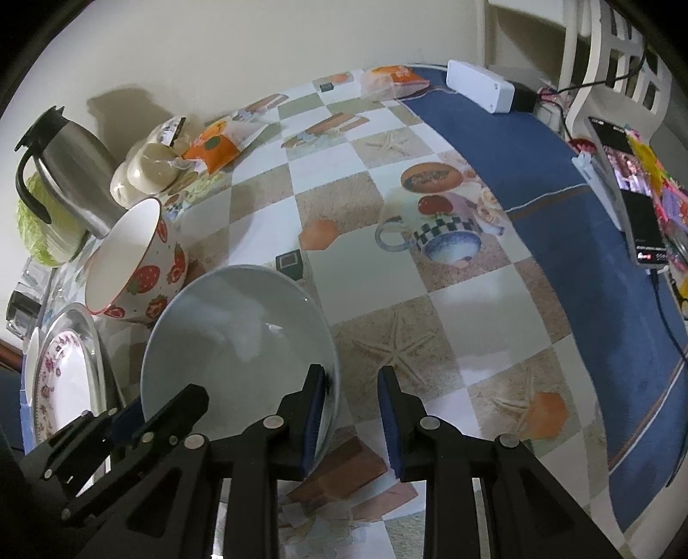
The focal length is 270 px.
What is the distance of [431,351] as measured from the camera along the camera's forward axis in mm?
144

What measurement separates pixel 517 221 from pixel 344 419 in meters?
0.19

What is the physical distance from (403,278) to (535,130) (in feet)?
0.94

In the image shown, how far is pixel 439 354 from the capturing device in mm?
143

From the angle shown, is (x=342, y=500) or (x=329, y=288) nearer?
(x=342, y=500)

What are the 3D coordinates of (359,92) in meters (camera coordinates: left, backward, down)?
(-0.015, -0.290, -0.302)

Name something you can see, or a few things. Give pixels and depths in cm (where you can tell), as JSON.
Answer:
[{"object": "floral plate", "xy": [56, 379]}, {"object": "white power strip", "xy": [480, 86]}, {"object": "pale grey plate", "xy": [241, 344], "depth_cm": 15.3}, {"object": "strawberry bowl", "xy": [133, 257], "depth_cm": 20.3}, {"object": "phone", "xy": [632, 184]}]

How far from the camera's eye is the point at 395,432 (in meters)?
0.08

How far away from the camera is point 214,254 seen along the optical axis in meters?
0.21

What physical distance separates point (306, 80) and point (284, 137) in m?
0.19

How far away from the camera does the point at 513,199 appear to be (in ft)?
0.57

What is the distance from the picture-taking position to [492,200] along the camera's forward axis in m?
0.17

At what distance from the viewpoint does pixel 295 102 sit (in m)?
0.31

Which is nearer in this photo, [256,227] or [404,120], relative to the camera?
[256,227]

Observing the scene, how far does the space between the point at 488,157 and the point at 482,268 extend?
130 mm

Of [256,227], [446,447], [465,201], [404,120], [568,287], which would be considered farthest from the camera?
[404,120]

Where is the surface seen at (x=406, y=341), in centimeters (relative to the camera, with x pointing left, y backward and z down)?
(-3.4, -15.0, 2.2)

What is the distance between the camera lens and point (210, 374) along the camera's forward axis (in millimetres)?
146
